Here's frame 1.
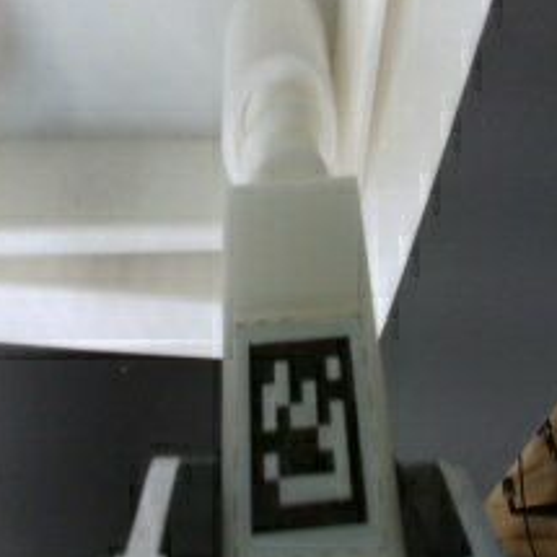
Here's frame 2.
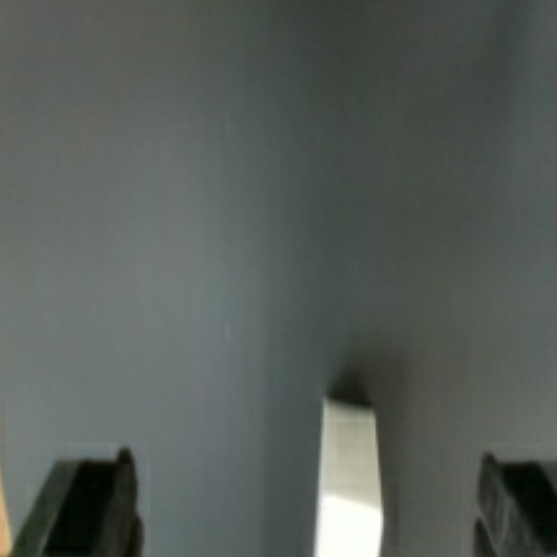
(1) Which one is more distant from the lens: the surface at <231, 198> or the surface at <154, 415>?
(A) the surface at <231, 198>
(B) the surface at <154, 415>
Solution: B
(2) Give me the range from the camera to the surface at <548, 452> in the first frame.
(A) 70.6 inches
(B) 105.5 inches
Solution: A
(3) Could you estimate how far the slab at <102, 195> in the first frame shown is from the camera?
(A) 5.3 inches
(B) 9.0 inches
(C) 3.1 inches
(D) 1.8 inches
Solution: A
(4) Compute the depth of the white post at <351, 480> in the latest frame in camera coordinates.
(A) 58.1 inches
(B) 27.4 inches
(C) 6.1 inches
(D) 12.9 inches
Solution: C
